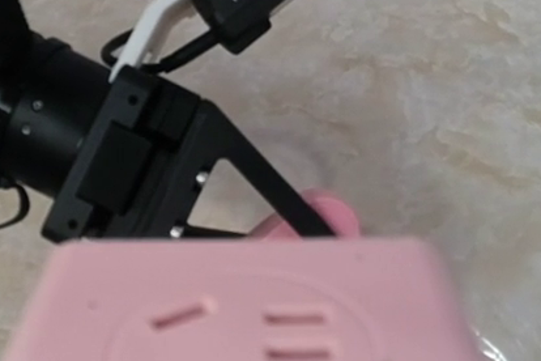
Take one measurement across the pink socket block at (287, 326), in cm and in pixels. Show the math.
Physical size ≈ 5.4 cm
Endpoints: (18, 326), (468, 326)
Size in the image = 468 − 18 = 450 px
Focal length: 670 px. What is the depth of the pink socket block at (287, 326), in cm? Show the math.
Distance = focal length × physical size / size in the image = 670 × 5.4 / 450 = 8.0 cm
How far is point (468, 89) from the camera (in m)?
0.419
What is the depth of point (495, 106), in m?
0.403
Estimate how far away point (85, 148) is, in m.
0.208
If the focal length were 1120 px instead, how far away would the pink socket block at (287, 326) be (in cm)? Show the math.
Distance = focal length × physical size / size in the image = 1120 × 5.4 / 450 = 13.4 cm
